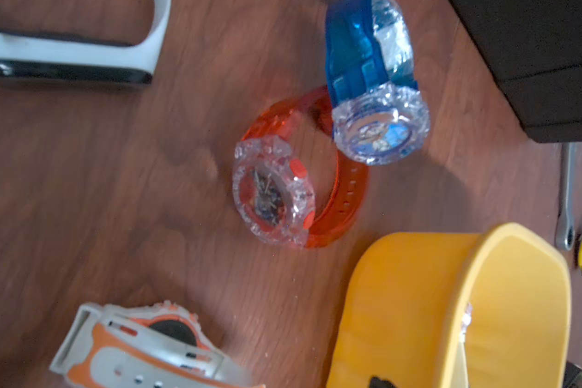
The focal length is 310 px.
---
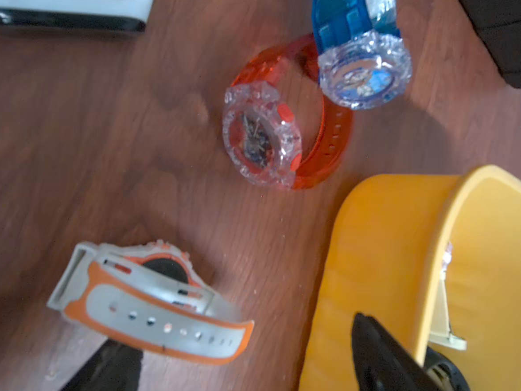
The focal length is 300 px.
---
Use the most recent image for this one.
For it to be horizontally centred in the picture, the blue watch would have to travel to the left.
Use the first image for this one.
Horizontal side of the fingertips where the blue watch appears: right
